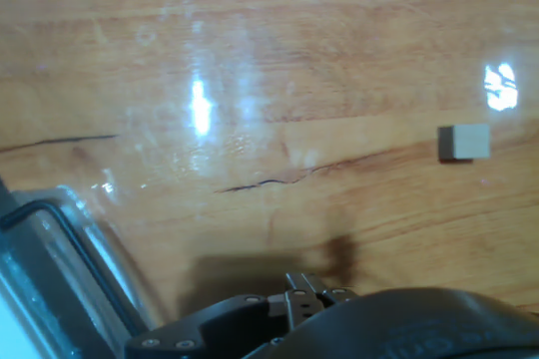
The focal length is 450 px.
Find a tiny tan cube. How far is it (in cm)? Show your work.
Location: (464, 139)
Edge pixels: (463, 124), (465, 158)
Size in pixels = √((465 - 463)² + (158 - 124)²) = 34 px
Actual size ≈ 2.9 cm
Distance from the camera = focal length × actual size / size in pixels = 450 × 2.9 / 34 = 38.4 cm
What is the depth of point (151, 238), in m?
0.406
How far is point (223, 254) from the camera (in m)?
0.409
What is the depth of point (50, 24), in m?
0.399
